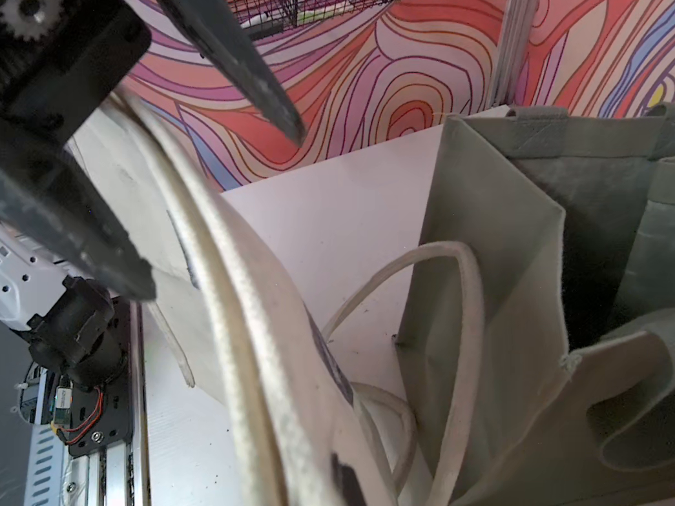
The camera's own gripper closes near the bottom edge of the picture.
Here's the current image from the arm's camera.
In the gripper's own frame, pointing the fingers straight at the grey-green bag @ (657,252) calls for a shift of 257 mm to the right and 63 mm down.
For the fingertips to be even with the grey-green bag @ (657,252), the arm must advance 232 mm.
